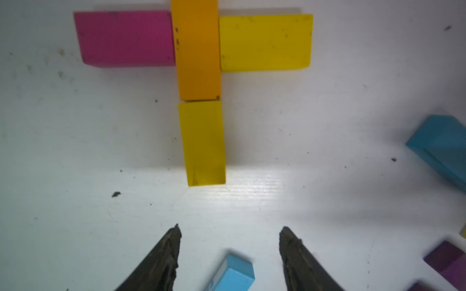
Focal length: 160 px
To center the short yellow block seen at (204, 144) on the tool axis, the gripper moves 0.019 m left and 0.033 m up.
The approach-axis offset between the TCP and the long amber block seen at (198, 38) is 0.061 m.
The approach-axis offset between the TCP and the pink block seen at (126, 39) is 0.060 m.
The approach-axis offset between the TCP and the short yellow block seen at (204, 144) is 0.046 m.
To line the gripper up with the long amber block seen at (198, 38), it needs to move 0.021 m left.
